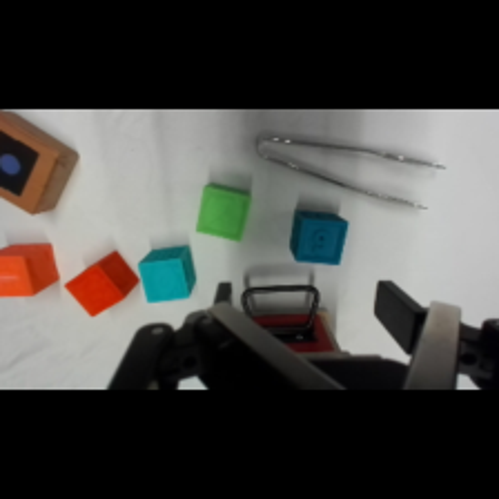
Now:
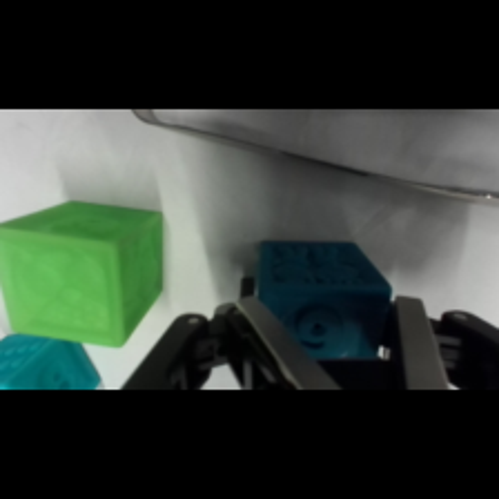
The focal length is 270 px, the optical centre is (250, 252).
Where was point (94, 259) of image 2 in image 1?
[239, 203]
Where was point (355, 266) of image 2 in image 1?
[330, 218]
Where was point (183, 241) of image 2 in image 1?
[257, 206]
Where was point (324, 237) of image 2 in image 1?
[318, 210]
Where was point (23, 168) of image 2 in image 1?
[193, 166]
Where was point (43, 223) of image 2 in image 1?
[217, 188]
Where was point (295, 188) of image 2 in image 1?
[308, 188]
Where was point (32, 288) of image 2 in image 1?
[210, 213]
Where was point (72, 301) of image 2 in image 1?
[224, 220]
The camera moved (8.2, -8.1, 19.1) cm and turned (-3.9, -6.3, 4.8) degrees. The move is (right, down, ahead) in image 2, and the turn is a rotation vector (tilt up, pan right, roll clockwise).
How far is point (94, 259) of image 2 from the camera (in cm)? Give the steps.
Same point in image 1: (239, 203)
Lens distortion: small
Corrected for the turn = (239, 203) rotated by (3.9, 6.3, -4.8) degrees = (264, 184)
Disparity in x = 264 − 94 = 170 px
Pixels from centre = 264 − 250 = 14 px
Depth = (focal length × move right − pixels from centre × move ahead) ÷ disparity = (270 × 8.2 − 14 × 19.1) ÷ 170 = (2214 − 267.4) ÷ 170 = 1946.6 ÷ 170 = 11.5 cm
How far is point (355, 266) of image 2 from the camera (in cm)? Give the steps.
Same point in image 1: (330, 218)
Lens distortion: small
Corrected for the turn = (330, 218) rotated by (3.9, 6.3, -4.8) degrees = (361, 189)
Disparity in y = 189 − 266 = -77 px
Pixels from centre = 189 − 252 = -63 px
Depth = (focal length × move down − pixels from centre × move ahead) ÷ disparity = (270 × (-8.1) − (-63) × 19.1) ÷ (-77) = (-2187 − (-1203.3)) ÷ (-77) = -983.7 ÷ (-77) = 12.8 cm
